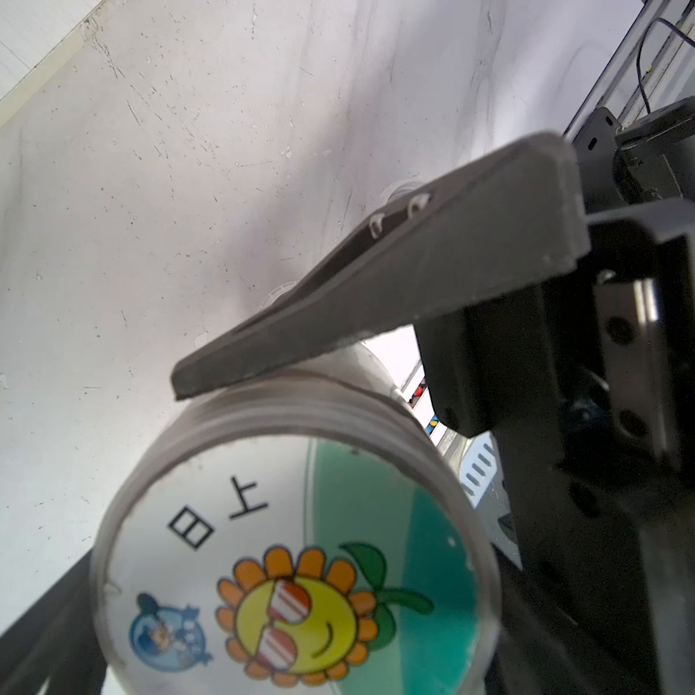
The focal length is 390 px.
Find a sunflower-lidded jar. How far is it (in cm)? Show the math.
Pixel: (295, 556)
Edges: (103, 520), (478, 520)
Size in pixels = 478 - 103 = 375 px
Physical size ~ 7.4 cm
Depth = focal length * physical size / size in pixels = 390 * 7.4 / 375 = 7.7 cm
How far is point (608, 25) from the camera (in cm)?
43.9
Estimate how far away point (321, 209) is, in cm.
35.4
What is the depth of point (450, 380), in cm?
12.2
